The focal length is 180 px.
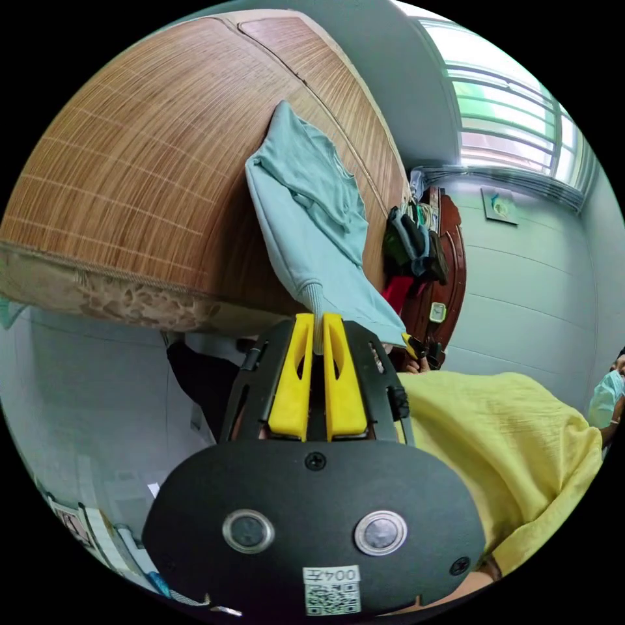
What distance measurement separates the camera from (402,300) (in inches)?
55.93

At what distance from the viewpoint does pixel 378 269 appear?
1.054 metres

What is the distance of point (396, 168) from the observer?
42.95 inches

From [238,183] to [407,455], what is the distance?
44.5cm

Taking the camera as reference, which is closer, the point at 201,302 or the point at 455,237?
the point at 201,302

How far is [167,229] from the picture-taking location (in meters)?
0.222

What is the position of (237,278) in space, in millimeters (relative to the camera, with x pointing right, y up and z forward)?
(-157, 82, 356)

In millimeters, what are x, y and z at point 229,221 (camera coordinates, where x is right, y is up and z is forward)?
(-165, 190, 309)

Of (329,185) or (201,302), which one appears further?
(329,185)

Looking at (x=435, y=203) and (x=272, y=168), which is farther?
(x=435, y=203)

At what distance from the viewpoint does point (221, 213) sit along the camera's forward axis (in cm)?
29.2

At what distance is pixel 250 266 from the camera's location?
1.230ft

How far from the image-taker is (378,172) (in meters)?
0.826

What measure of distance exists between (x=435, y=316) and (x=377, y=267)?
0.905 meters

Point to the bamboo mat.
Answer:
(130,149)

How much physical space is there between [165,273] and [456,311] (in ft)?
6.560

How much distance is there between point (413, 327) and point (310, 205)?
148.3 centimetres

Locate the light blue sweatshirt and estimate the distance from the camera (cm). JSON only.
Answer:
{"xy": [312, 214], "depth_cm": 37.6}

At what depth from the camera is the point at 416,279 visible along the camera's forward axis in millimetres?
1249
